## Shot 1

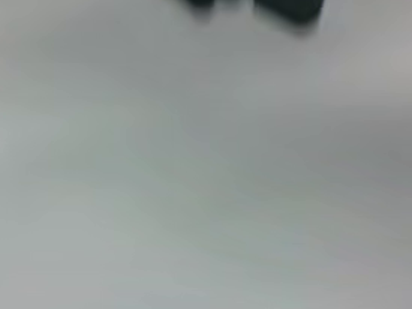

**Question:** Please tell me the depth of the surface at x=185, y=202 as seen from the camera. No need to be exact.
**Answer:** 0.43 m

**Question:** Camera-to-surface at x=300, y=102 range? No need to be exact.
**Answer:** 0.45 m

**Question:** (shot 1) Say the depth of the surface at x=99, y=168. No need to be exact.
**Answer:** 0.45 m

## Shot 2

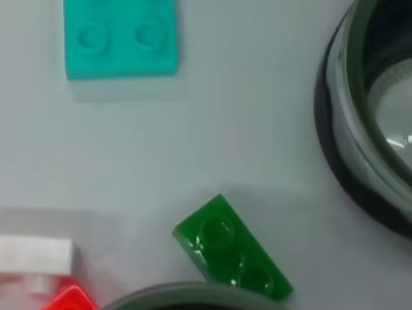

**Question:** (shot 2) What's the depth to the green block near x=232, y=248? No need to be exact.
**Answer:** 0.21 m

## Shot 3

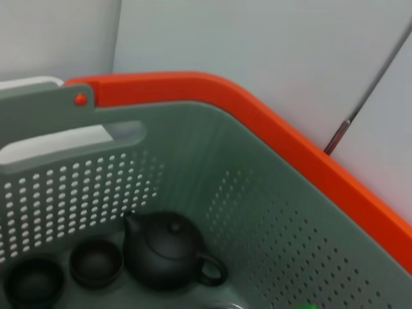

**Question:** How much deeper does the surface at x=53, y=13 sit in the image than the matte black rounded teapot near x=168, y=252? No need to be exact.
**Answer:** 0.18 m

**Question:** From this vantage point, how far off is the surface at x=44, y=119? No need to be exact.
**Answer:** 0.27 m

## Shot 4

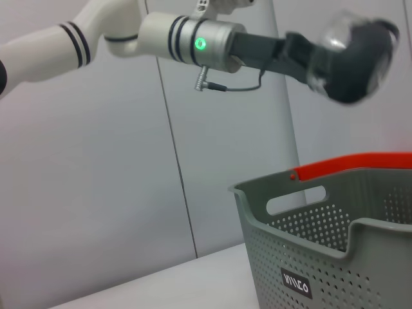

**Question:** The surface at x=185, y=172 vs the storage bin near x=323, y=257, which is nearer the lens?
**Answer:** the storage bin near x=323, y=257

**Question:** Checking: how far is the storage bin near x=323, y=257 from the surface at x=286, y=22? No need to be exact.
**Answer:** 0.65 m

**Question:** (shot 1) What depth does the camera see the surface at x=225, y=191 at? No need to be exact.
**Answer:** 0.43 m

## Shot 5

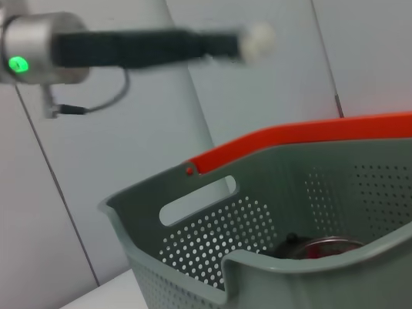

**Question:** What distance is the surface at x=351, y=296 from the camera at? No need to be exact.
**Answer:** 0.22 m

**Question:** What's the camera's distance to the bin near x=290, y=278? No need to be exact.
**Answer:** 0.22 m

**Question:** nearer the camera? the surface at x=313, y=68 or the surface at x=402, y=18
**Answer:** the surface at x=402, y=18

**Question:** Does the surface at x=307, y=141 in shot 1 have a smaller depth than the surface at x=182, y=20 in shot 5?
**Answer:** yes

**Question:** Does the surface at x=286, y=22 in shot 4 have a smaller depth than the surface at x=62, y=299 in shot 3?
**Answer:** no

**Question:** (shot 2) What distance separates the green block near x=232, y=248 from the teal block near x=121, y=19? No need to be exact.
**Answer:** 0.07 m

